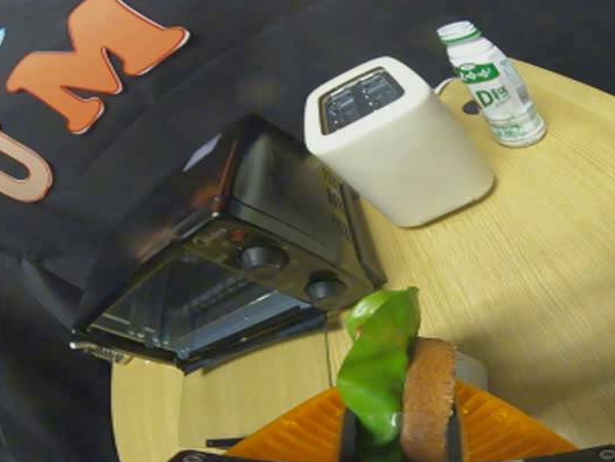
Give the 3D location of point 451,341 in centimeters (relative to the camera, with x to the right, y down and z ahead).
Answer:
(11.1, 10.0, 26.9)

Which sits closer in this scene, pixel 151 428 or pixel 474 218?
pixel 474 218

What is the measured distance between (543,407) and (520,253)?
147 millimetres

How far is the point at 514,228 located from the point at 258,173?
0.232 m

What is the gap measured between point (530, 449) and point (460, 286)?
236 mm

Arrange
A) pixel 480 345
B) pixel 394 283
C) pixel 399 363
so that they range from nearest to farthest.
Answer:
pixel 399 363, pixel 480 345, pixel 394 283

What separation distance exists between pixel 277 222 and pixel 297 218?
0.030 m

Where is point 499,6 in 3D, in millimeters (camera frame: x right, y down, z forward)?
(285, -447, 461)

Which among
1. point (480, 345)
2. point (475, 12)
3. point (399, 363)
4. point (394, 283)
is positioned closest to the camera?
point (399, 363)

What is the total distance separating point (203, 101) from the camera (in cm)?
62.0

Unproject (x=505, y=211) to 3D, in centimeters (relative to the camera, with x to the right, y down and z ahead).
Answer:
(18.0, -2.3, 31.0)

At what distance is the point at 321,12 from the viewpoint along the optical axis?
0.504 metres

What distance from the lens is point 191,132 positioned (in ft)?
2.189

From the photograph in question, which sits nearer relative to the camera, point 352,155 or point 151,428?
point 352,155

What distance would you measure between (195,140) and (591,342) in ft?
2.293

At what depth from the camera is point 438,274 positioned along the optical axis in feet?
1.045

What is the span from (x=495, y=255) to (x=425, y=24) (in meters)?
0.473

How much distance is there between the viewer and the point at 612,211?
233 mm

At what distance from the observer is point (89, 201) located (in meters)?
0.775

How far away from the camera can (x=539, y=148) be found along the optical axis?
1.076 ft

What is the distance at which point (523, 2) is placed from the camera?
444 millimetres

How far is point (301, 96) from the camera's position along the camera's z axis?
62.0 cm

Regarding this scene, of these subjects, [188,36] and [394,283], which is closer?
[394,283]
